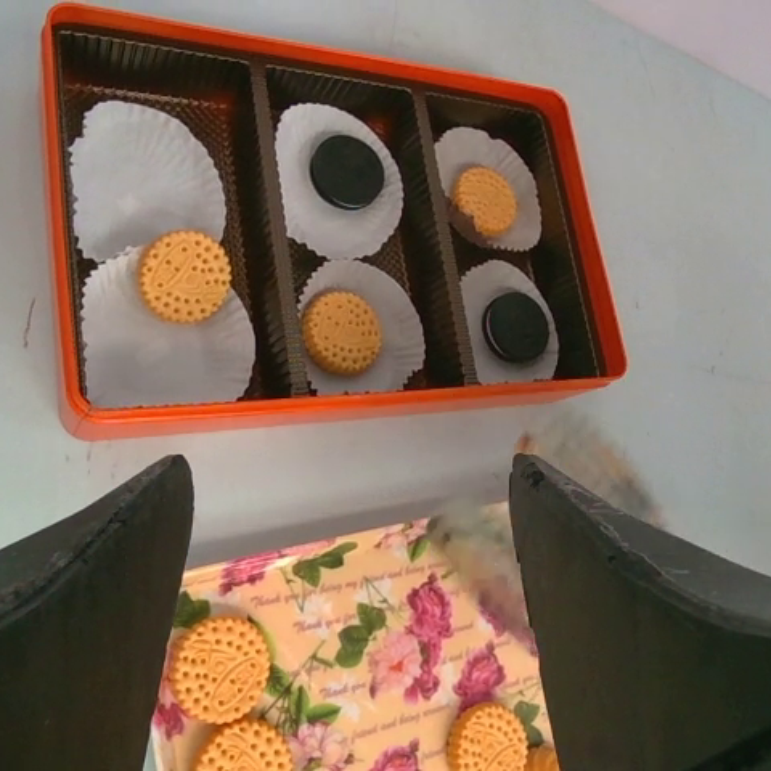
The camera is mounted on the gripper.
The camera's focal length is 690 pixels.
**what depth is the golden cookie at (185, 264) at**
Approximately 34.9 cm

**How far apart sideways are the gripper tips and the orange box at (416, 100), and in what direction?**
Right 3.9 cm

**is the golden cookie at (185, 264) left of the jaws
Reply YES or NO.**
YES

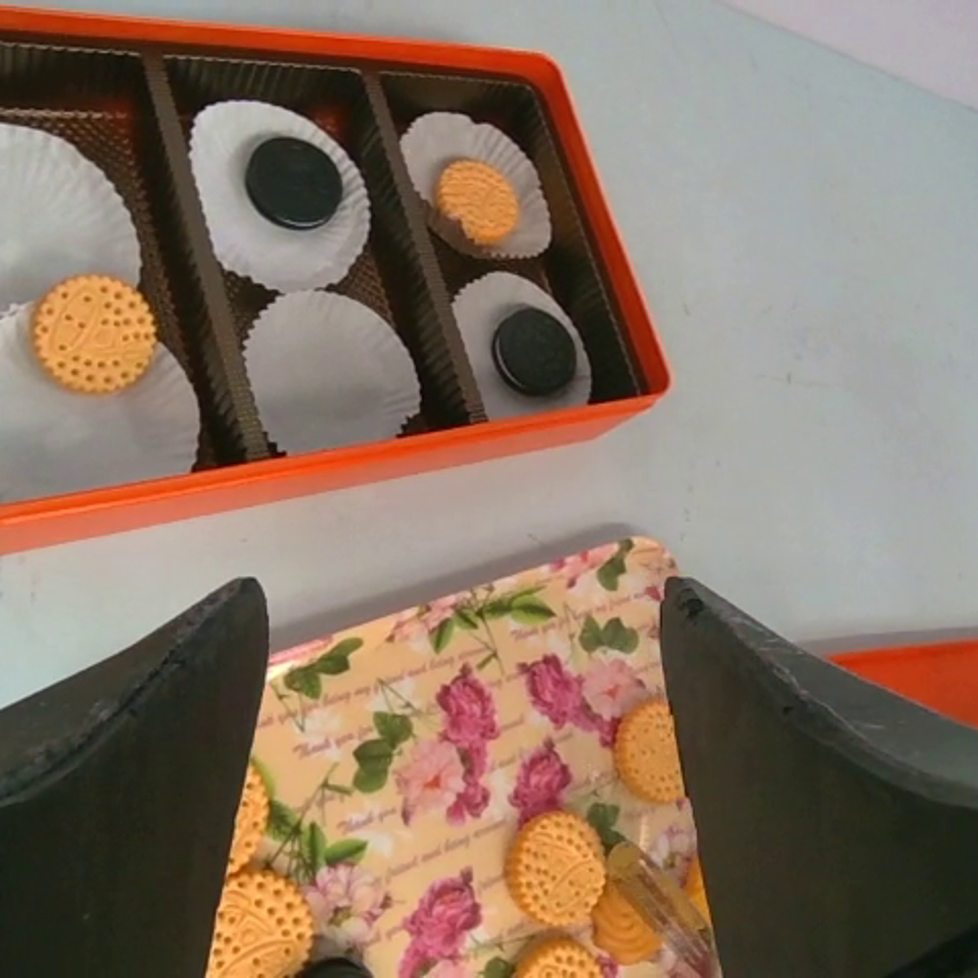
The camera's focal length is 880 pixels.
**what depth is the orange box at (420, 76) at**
Approximately 43.5 cm

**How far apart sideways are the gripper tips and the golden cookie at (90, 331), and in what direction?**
Left 14.9 cm

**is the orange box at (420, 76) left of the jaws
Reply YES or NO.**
YES

